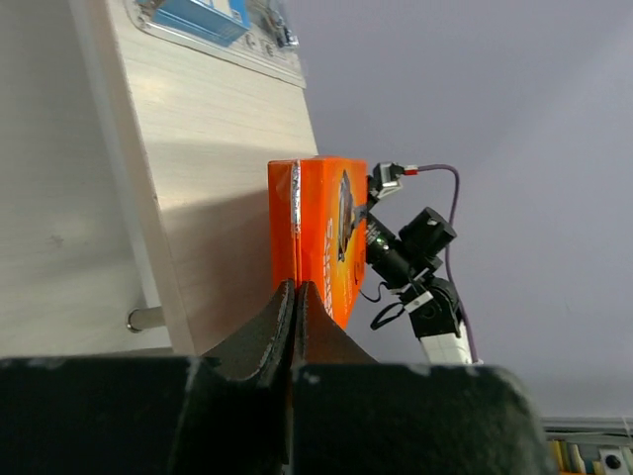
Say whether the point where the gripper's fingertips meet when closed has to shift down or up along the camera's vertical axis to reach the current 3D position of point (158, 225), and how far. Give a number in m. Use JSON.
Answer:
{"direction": "up", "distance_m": 0.025}

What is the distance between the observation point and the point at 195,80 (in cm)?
22.8

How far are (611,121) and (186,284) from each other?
2.567 feet

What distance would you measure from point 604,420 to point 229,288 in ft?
2.864

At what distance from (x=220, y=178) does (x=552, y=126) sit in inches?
27.69

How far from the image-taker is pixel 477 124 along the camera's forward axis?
2.477 ft

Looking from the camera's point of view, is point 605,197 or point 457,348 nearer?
point 457,348

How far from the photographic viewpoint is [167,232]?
0.622 ft

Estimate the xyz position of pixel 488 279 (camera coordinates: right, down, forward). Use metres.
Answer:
(0.360, 0.078, 0.802)

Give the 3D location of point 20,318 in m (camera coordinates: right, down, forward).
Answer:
(-0.283, 0.073, 0.369)

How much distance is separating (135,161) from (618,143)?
0.793 m

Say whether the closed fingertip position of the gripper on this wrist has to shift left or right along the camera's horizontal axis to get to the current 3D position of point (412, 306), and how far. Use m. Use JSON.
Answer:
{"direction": "right", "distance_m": 0.137}

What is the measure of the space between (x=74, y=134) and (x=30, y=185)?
3.48 inches

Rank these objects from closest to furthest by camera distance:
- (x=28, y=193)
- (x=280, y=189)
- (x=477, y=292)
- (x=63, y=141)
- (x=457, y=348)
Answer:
(x=280, y=189), (x=28, y=193), (x=63, y=141), (x=457, y=348), (x=477, y=292)

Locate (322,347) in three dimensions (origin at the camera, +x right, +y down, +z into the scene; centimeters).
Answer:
(0.2, 2.3, 8.3)

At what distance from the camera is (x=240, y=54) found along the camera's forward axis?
0.897ft

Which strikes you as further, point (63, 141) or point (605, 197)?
point (605, 197)

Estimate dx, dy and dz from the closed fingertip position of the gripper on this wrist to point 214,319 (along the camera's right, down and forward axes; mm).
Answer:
(-48, 24, 56)

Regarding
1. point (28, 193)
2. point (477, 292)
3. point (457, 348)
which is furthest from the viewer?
point (477, 292)

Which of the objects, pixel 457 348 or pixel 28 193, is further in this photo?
pixel 457 348

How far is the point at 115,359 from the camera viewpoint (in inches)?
1.32

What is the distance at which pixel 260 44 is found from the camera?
30.0 cm

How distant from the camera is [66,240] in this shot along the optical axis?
422mm

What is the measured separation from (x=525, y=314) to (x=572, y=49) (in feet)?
1.625

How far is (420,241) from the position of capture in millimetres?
510

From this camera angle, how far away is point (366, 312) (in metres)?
0.925

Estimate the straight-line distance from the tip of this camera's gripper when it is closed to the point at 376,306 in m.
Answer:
0.788
